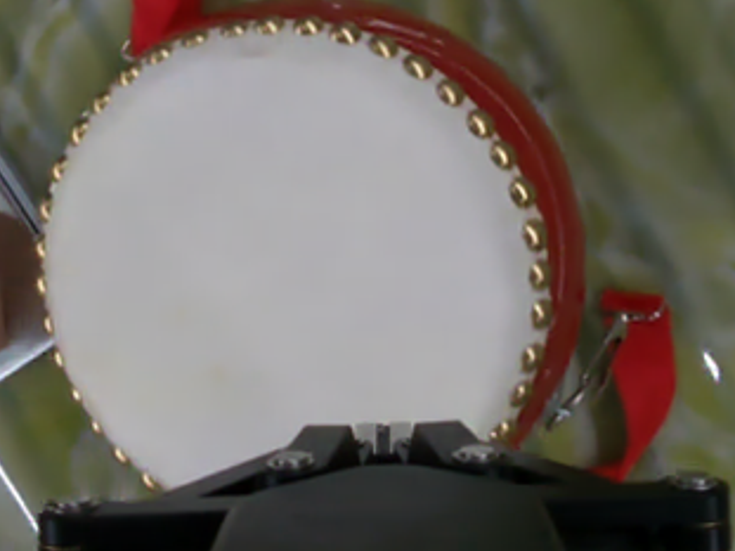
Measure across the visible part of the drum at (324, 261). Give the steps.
Real size ~ 17.5 cm
Opposite edges: (52, 177), (574, 338)
Size in pixels = sqrt((574 - 52)**2 + (338 - 177)**2) = 546 px
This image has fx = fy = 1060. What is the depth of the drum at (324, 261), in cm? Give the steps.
Depth = focal length * real size / size in pixels = 1060 * 17.5 / 546 = 34.0 cm
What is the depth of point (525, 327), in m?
0.317
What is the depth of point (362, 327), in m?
0.322
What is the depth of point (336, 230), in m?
0.321
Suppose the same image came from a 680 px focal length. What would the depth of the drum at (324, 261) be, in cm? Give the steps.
Depth = focal length * real size / size in pixels = 680 * 17.5 / 546 = 21.8 cm
